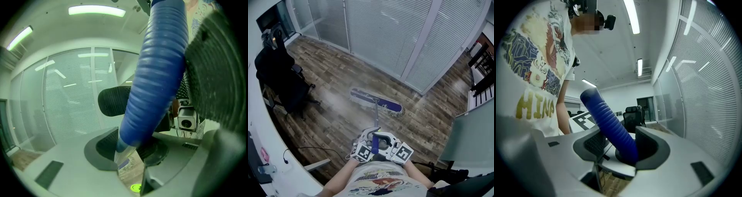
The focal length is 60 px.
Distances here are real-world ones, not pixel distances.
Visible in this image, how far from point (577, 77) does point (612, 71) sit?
256.9 cm

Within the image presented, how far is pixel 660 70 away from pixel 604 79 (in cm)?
357.6

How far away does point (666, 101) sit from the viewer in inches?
77.00

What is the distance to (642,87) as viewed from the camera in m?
4.152

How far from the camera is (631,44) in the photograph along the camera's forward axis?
76.35 inches

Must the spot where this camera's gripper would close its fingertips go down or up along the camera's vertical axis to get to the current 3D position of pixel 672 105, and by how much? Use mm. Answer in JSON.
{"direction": "down", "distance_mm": 197}

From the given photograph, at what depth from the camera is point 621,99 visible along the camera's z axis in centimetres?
440.8

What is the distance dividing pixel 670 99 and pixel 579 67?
15.155 ft

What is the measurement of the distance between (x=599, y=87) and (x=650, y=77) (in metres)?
4.372

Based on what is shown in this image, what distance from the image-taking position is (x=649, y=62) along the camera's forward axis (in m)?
2.869

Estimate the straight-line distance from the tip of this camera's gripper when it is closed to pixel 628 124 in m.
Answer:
1.613

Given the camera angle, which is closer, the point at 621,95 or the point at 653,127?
the point at 653,127

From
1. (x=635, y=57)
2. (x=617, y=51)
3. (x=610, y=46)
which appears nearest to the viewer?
(x=610, y=46)

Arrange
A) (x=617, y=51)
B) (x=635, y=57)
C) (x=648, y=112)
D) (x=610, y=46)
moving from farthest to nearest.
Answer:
(x=648, y=112)
(x=635, y=57)
(x=617, y=51)
(x=610, y=46)

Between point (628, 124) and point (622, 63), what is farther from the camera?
point (622, 63)

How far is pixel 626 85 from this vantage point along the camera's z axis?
14.925ft

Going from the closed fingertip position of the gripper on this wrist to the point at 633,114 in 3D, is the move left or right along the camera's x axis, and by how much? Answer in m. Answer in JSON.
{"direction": "right", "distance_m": 0.390}

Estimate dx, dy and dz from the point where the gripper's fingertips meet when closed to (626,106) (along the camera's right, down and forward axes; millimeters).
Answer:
(467, 599, 4077)

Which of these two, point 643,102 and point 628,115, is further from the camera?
point 643,102

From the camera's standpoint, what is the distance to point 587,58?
2.311 meters

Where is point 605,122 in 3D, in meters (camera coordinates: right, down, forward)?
(-0.023, 0.036, 0.081)

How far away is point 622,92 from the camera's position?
4.503 m

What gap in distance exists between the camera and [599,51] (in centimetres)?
213.6

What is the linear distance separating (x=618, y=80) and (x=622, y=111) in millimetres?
2429

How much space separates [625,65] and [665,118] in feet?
11.343

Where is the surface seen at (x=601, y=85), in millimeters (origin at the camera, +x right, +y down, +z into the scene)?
(-1664, -1115, 5046)

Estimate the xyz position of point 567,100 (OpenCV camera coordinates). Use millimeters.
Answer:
(-3795, 170, 3321)
